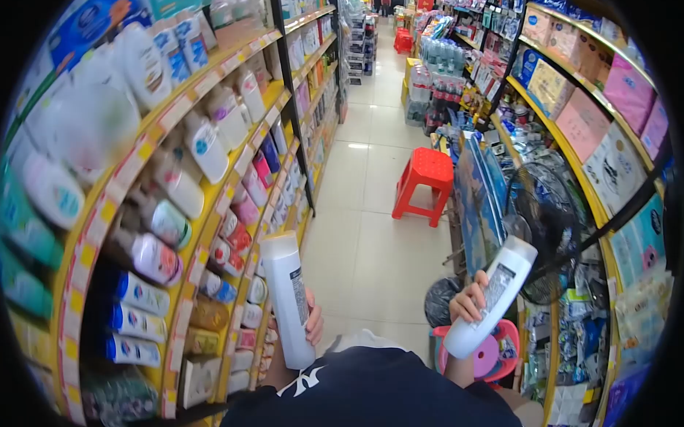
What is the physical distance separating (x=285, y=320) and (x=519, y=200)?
1.34 m

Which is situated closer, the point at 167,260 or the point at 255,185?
the point at 167,260

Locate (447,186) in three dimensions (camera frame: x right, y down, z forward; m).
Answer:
(0.644, -0.171, 1.258)

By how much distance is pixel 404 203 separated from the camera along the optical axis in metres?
1.57

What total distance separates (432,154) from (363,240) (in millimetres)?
767

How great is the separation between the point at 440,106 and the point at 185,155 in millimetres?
2199

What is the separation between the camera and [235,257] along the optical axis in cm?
62.9

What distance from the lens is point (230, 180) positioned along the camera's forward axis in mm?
544

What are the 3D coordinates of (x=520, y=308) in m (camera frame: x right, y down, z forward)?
(0.922, 0.474, 0.793)

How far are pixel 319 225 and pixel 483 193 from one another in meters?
1.15

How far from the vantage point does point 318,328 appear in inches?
11.81

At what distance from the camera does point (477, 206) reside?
1.09 metres

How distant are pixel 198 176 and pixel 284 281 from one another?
0.45 metres

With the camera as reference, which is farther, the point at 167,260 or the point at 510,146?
the point at 510,146

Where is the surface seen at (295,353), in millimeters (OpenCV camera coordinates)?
(-65, 199, 268)

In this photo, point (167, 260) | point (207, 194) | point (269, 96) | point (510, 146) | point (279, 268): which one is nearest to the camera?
point (279, 268)

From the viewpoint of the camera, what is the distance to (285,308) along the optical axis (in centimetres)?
26.0

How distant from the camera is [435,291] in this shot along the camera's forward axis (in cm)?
133.0

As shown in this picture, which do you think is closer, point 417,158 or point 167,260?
point 167,260

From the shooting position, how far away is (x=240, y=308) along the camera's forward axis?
62.8 cm

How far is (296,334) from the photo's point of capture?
26.7 cm

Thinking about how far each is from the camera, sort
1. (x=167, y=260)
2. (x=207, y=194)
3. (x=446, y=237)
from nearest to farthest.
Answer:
(x=167, y=260) < (x=207, y=194) < (x=446, y=237)

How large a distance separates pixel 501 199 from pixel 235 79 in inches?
49.04
